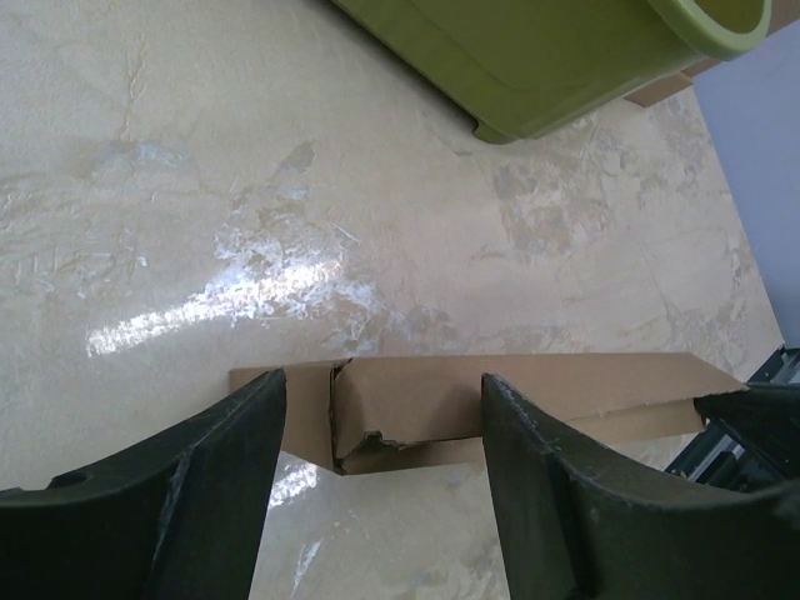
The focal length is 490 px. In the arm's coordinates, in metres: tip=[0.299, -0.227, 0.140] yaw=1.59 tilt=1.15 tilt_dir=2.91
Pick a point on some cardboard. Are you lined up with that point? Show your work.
Cardboard: pixel (363, 415)
Spot straight below the gripper: (381, 384)
Gap right in the image ~ -0.010 m
Gap up in the image ~ -0.010 m
Image right, in the arm's axes = (cos(yaw), sin(yaw)) = (cos(1.59), sin(1.59)) = (-0.019, 1.000)
Image up, in the arm's axes = (-sin(yaw), cos(yaw)) = (-1.000, -0.019)
Move = gap right * image right + gap up * image up = -0.010 * (-0.019, 1.000) + (-0.010) * (-1.000, -0.019) = (0.010, -0.010) m
New position = tip + move = (0.299, -0.227) + (0.010, -0.010) = (0.309, -0.237) m
Length of the move = sqrt(0.010**2 + (-0.010)**2) = 0.014 m
Lined up (within 0.02 m)? 0.014 < 0.02, so yes
